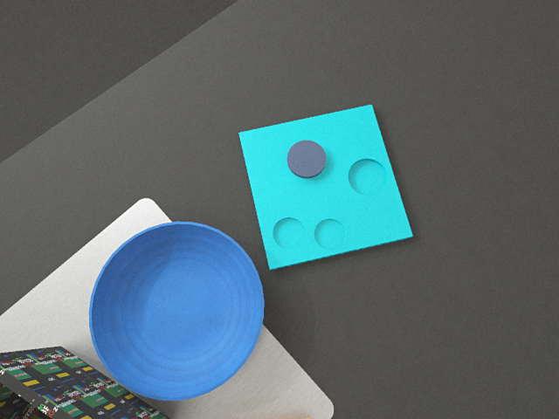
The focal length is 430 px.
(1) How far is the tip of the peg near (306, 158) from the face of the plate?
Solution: around 0.007m
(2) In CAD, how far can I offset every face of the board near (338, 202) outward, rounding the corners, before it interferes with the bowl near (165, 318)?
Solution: around 0.028m
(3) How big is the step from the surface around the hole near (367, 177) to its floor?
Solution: around 0.007m
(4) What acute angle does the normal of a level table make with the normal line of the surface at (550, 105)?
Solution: around 0°
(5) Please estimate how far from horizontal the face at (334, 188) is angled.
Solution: around 0°
